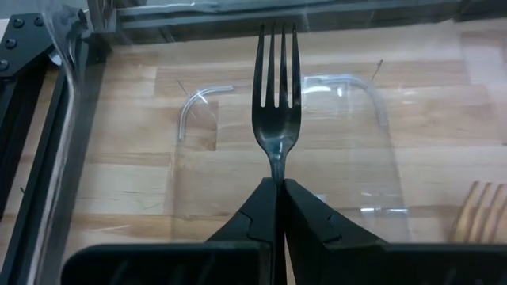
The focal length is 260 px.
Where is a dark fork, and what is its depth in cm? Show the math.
Location: (275, 119)
Opposite edges: (252, 106), (300, 106)
Size in pixels = 300 - 252 = 48 px
Physical size ≈ 2.2 cm
Distance from the camera = focal length · physical size / size in pixels = 260 · 2.2 / 48 = 11.9 cm
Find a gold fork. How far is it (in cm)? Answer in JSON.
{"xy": [483, 209], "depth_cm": 14.9}
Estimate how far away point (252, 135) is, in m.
0.180
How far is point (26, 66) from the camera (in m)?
0.194
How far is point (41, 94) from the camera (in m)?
0.208
